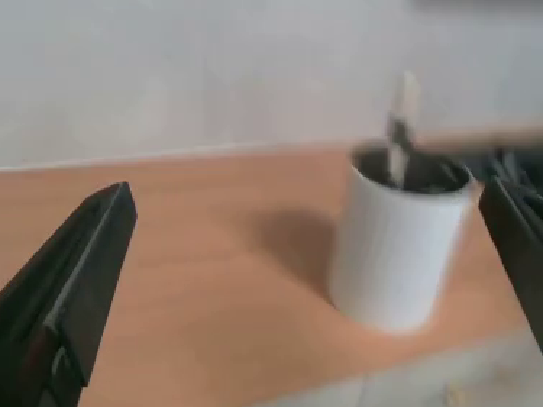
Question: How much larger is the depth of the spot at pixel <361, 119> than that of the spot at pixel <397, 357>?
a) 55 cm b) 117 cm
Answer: a)

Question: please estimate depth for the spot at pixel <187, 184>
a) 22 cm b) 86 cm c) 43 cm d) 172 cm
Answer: b)

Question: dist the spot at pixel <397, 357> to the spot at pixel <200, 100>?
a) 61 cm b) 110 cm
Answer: a)

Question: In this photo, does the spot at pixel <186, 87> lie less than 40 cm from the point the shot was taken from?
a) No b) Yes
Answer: a)

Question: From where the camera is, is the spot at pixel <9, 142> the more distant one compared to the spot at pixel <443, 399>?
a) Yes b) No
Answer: a)

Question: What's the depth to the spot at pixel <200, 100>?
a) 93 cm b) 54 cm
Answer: a)

